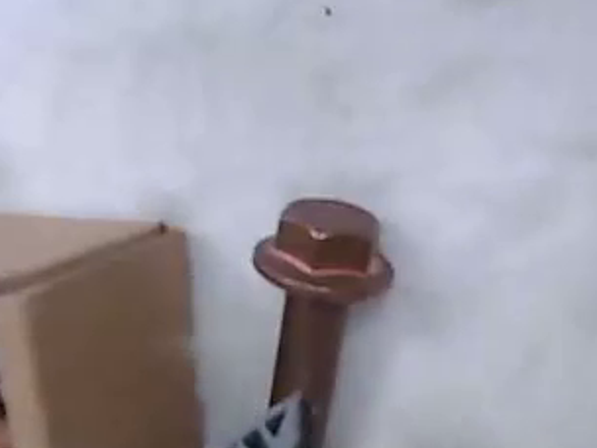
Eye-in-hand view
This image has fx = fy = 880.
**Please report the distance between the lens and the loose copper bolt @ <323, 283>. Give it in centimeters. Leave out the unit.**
15.3

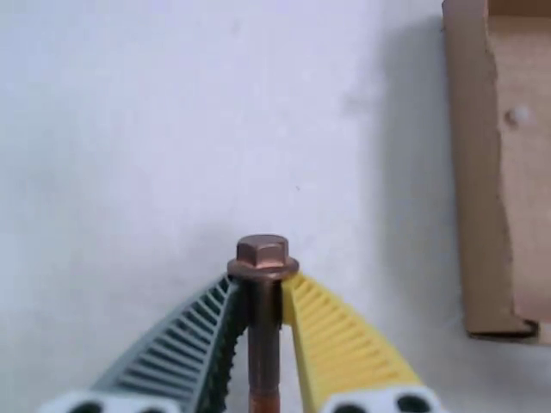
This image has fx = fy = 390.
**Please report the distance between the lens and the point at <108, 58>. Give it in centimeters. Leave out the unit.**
22.7

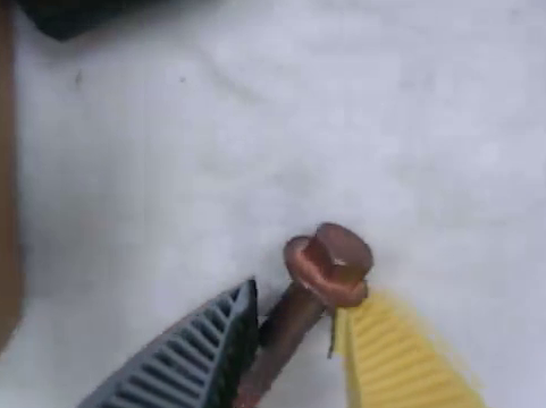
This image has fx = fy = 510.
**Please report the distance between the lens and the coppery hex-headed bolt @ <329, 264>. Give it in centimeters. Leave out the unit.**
11.4

